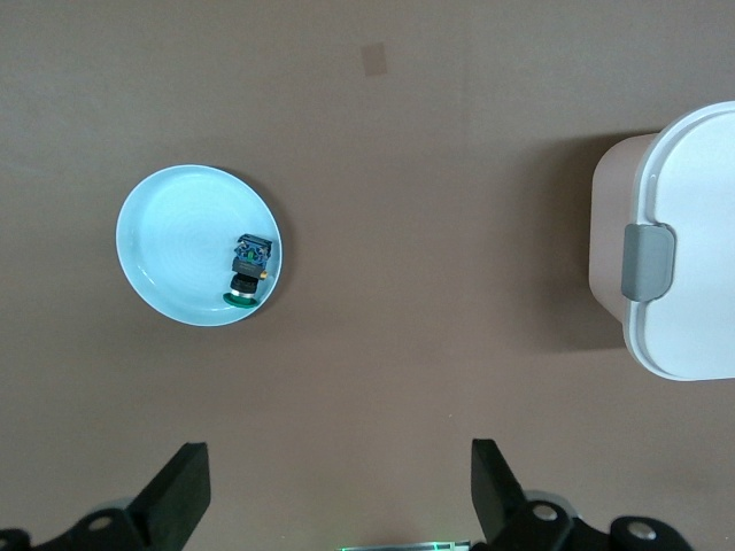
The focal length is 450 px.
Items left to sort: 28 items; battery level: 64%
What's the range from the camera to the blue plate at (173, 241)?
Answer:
~50.9 centimetres.
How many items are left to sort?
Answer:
There are 28 items left to sort.
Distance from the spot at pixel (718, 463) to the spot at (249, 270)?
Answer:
~66.6 centimetres.
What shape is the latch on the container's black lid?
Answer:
The lid is white, not black, and its grey latch is a rounded rectangle.
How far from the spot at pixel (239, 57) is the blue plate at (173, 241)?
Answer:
~21.3 centimetres.
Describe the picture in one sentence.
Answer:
A small toy figure lies on a light blue plate on a brownish surface, with a white-lidded container to the right and black gripper fingers at the bottom.
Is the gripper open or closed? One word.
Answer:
Open
